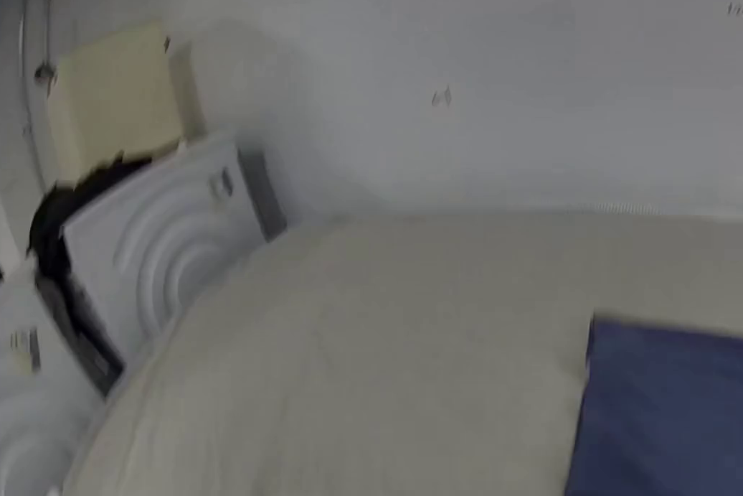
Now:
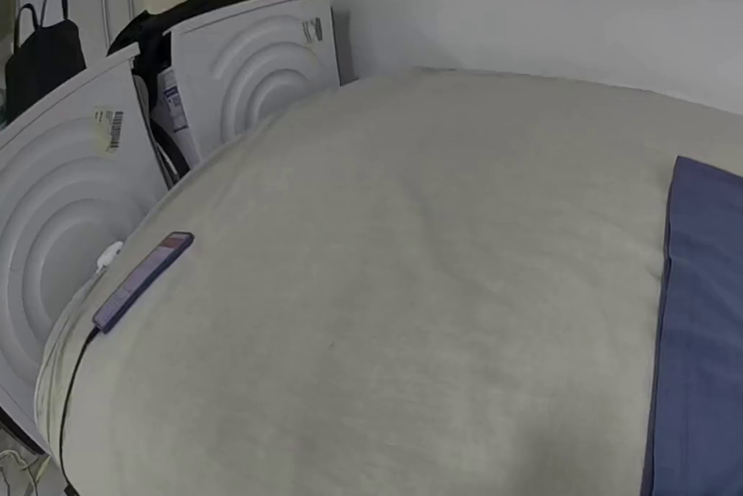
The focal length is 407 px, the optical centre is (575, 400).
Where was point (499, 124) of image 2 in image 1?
[372, 336]
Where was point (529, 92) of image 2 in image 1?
[428, 250]
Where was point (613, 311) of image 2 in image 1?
out of view
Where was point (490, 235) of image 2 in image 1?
out of view
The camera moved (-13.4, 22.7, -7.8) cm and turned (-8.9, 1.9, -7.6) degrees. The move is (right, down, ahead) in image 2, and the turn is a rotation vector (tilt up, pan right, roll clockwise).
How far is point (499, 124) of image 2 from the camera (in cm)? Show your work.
In image 1: (372, 336)
Lens distortion: too large to triangulate
Depth ≈ 50.8 cm
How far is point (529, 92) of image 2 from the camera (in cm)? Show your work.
In image 1: (428, 250)
Lens distortion: too large to triangulate
Depth ≈ 64.9 cm
